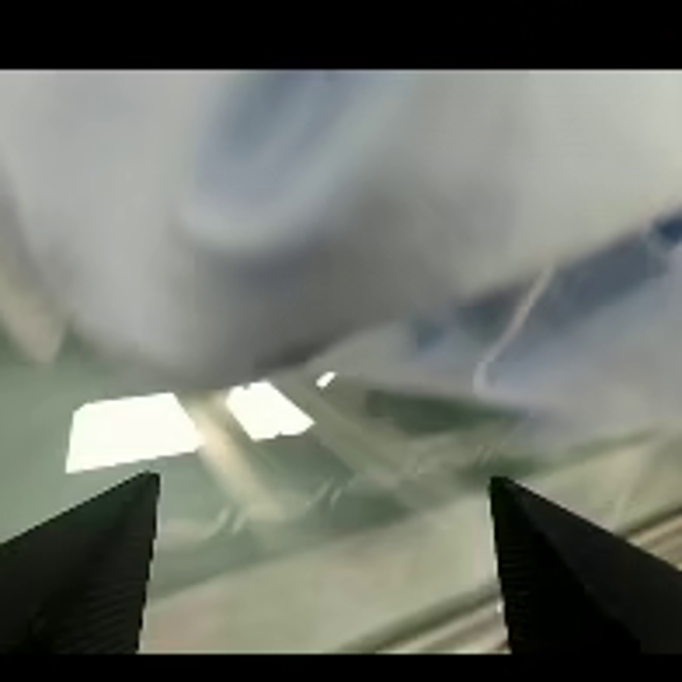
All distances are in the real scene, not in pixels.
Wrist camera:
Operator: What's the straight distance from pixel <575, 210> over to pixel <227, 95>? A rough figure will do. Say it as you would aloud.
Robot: fourteen centimetres
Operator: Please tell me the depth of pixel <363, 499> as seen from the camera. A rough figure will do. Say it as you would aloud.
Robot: twenty-seven centimetres
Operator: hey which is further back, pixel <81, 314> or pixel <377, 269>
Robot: pixel <377, 269>
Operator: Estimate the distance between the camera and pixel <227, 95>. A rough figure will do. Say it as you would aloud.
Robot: eighteen centimetres
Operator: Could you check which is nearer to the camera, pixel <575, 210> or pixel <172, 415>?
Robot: pixel <172, 415>
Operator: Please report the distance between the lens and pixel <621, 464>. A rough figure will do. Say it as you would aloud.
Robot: thirty-eight centimetres
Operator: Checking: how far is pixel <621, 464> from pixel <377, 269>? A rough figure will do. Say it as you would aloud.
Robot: twenty centimetres
